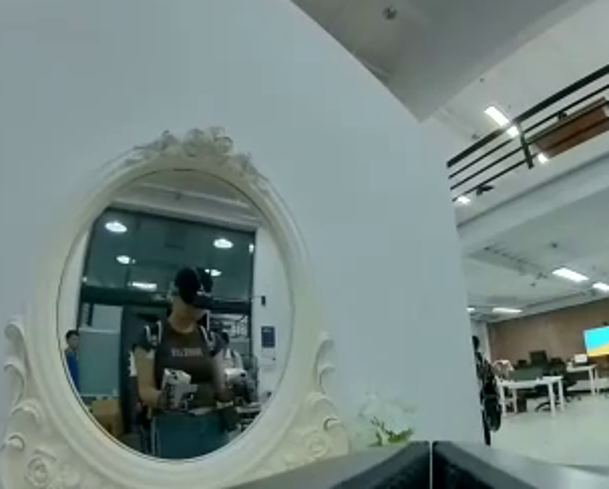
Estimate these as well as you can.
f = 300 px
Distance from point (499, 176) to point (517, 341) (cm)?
287

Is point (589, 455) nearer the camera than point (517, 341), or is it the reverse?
point (589, 455)

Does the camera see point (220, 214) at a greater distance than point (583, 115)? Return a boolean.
False

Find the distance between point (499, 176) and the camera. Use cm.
295

